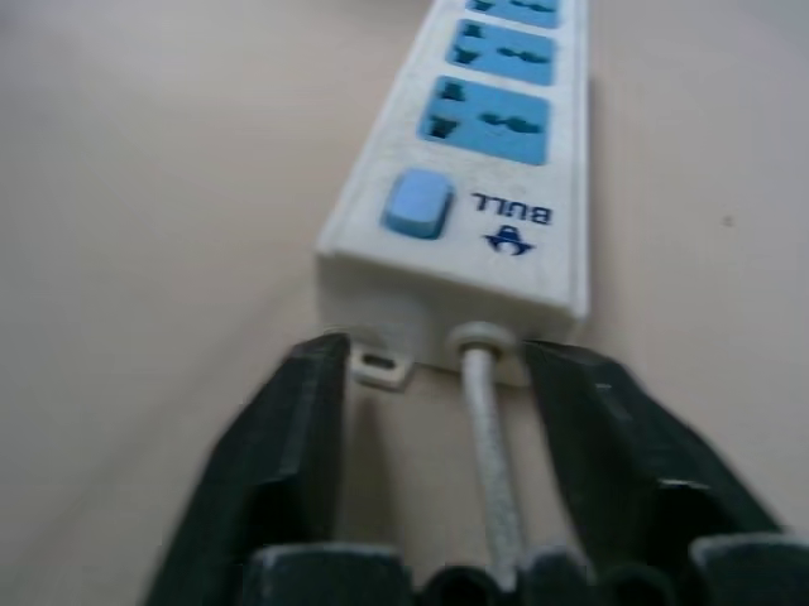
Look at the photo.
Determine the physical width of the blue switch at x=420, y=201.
0.013 m.
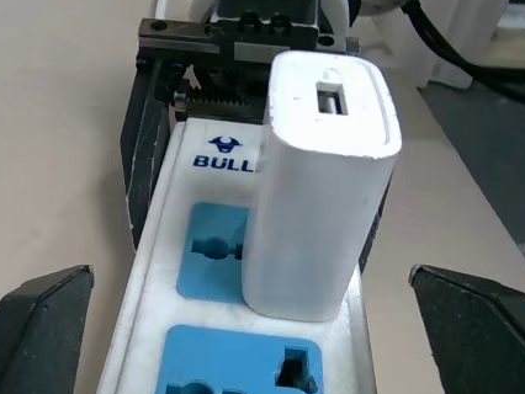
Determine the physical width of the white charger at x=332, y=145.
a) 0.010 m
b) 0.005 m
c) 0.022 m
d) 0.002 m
c)
